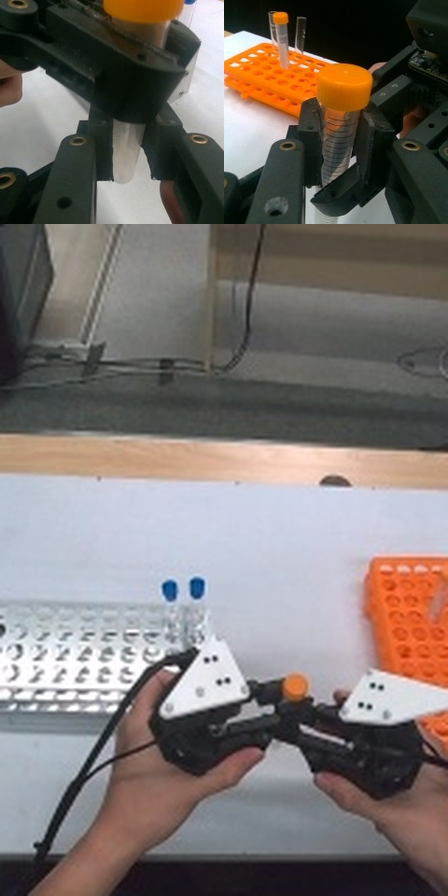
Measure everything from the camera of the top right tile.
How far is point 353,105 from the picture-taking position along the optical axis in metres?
0.083

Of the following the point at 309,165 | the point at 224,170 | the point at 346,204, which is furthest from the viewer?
the point at 224,170

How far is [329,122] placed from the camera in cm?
8.9

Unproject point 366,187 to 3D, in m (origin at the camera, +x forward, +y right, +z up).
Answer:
(0.101, 0.015, -0.037)

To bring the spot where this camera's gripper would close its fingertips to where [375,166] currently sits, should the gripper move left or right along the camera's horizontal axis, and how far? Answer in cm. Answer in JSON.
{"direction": "right", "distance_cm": 1.7}

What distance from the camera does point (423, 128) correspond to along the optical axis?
107 millimetres

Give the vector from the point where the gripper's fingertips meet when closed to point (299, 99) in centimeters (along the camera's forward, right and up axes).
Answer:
(16.3, -4.9, 1.9)

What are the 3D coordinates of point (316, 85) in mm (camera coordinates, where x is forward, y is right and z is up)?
(303, -31, 40)

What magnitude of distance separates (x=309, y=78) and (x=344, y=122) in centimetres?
23.6

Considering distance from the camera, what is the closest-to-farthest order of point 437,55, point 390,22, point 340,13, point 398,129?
1. point 437,55
2. point 398,129
3. point 390,22
4. point 340,13

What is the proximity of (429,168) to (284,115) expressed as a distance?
26.9 centimetres

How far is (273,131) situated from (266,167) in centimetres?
23.3

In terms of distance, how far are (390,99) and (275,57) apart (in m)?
0.272

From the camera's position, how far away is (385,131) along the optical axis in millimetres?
78

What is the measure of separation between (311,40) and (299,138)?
115.2cm

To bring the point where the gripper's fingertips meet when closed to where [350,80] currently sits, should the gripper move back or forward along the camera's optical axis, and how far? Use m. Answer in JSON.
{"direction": "back", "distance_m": 0.031}

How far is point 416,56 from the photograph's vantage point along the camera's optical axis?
14.2 cm

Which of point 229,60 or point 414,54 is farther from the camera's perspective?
point 229,60

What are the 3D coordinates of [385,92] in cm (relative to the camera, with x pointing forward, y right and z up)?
(13.6, 3.2, 1.2)

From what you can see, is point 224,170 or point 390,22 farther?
point 390,22

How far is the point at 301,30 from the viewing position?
0.338 metres

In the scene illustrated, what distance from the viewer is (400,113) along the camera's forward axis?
151 millimetres

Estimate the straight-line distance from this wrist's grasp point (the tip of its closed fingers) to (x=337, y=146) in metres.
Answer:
0.022

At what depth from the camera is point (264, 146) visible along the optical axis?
25.9cm

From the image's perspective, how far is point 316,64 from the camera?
35.7cm

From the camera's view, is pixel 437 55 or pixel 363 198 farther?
pixel 437 55

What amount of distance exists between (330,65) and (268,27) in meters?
1.347
